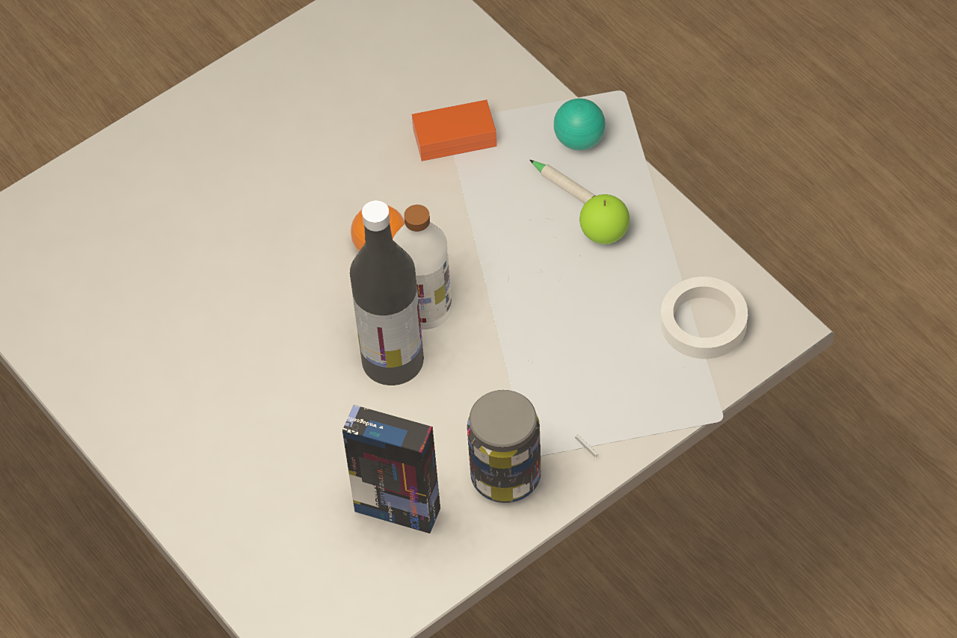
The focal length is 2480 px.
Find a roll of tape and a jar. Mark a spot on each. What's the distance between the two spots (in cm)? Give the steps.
Roll of tape: pixel (707, 291), depth ≈ 304.7 cm
Jar: pixel (504, 446), depth ≈ 280.0 cm
Difference across the image ≈ 30.8 cm
Depth difference = 304.7 - 280.0 = 24.7 cm
Straight-line distance = sqrt(difference across the image^2 + depth difference^2) = sqrt(30.8^2 + 24.7^2) = 39.5 cm
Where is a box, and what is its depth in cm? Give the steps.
Location: (454, 130)
Edge pixels: (415, 137), (493, 122)
Span in pixels = sqrt((493 - 415)^2 + (137 - 122)^2) = 79 px
True span ≈ 10.2 cm
Depth = focal length * true span / span in pixels = 2480 * 10.2 / 79 = 320.2 cm
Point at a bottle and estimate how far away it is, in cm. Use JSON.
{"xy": [428, 264], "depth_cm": 293.8}
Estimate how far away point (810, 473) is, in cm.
361.0
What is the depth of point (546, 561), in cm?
354.3
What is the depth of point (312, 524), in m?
2.898
